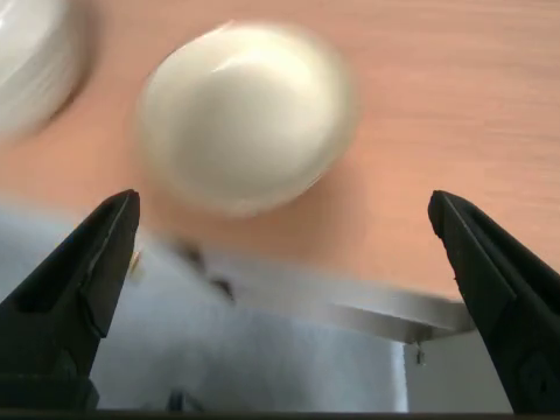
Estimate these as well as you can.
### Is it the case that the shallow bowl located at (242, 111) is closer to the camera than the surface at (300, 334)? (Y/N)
Y

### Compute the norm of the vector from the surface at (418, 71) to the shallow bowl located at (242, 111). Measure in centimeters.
Roughly 12.8 centimeters.

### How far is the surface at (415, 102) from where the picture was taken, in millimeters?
Close to 267 millimeters.

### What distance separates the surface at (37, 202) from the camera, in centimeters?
I'd estimate 26.9 centimeters.

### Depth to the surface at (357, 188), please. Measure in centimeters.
Approximately 24.9 centimeters.

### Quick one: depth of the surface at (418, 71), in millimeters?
Its depth is about 275 millimeters.

